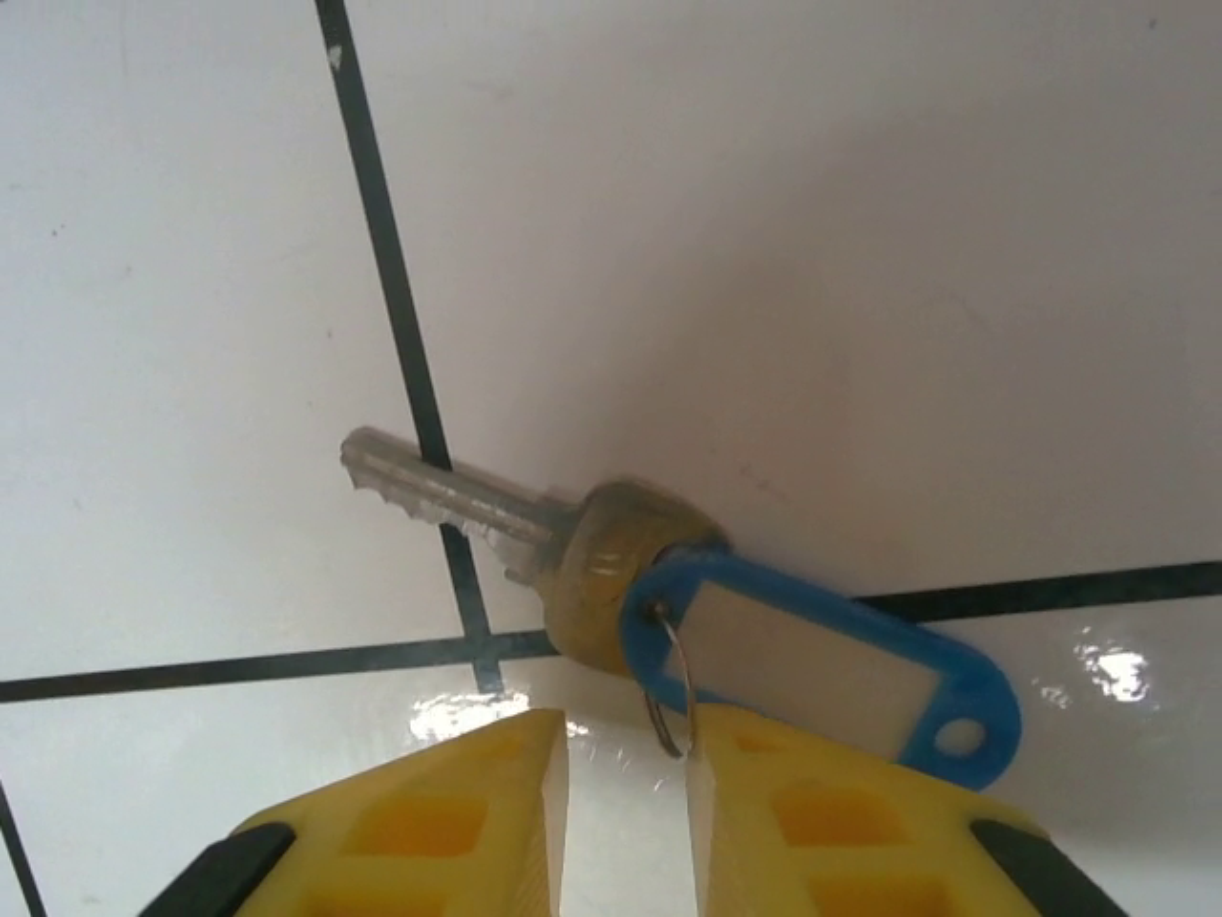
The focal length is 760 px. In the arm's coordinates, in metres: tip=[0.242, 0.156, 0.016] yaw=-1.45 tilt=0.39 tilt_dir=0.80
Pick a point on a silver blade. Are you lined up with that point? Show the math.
Silver blade: pixel (506, 520)
Spot straight below the gripper: (639, 718)
Error right in the picture: about -0.017 m
Error up in the picture: about 0.026 m
Picture right, in the arm's axes = (cos(yaw), sin(yaw)) = (cos(-1.45), sin(-1.45)) = (0.121, -0.993)
Picture up, in the arm's axes = (-sin(yaw), cos(yaw)) = (0.993, 0.121)
Move = error right * picture right + error up * picture up = -0.017 * (0.121, -0.993) + 0.026 * (0.993, 0.121) = (0.024, 0.020) m
Target = tip + move = (0.242, 0.156) + (0.024, 0.020) = (0.266, 0.176) m
Distance to move = sqrt(0.024^2 + 0.020^2) = 0.031 m
Lined up (within 0.02 m)? 0.031 >= 0.02, so no
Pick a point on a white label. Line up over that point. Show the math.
White label: pixel (821, 660)
Spot straight below the gripper: (639, 718)
Error right in the picture: about 0.023 m
Error up in the picture: about 0.010 m
Picture right, in the arm's axes = (cos(yaw), sin(yaw)) = (cos(-1.45), sin(-1.45)) = (0.121, -0.993)
Picture up, in the arm's axes = (-sin(yaw), cos(yaw)) = (0.993, 0.121)
Move = error right * picture right + error up * picture up = 0.023 * (0.121, -0.993) + 0.010 * (0.993, 0.121) = (0.013, -0.022) m
Target = tip + move = (0.242, 0.156) + (0.013, -0.022) = (0.255, 0.134) m
Distance to move = sqrt(0.013^2 + (-0.022)^2) = 0.026 m
Lined up to begin with (within 0.02 m)? 0.026 >= 0.02, so no
